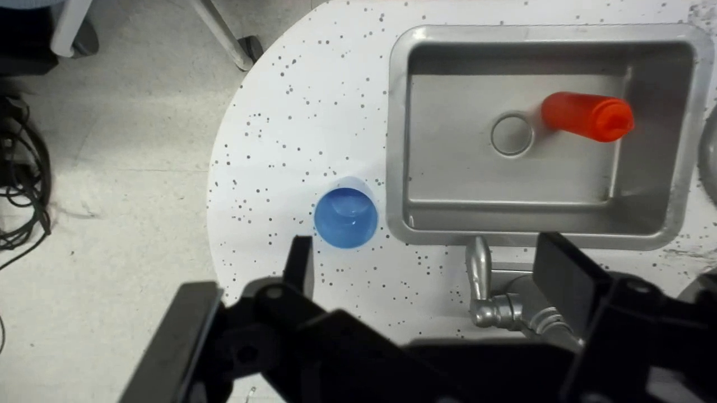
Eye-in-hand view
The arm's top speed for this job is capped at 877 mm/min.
**From the camera's point of view, which is nearer: the red bottle at (585, 116) or the surface at (173, 51)? Tell me briefly.**
The red bottle at (585, 116), by the look of it.

**Give the depth of the surface at (189, 242) relative to the camera. Tell me briefly.**
Looks like 98.1 centimeters.

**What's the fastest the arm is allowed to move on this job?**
The arm may move at up to 877 mm/min.

**Which is further off, the metal faucet at (507, 308) or the sink basin at (515, 179)? Tell me briefly.**
The sink basin lies farther out.

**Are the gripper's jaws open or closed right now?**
Open

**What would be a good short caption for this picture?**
Robot gripper over a kitchen sink

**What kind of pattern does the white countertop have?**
Scattered dark speckles

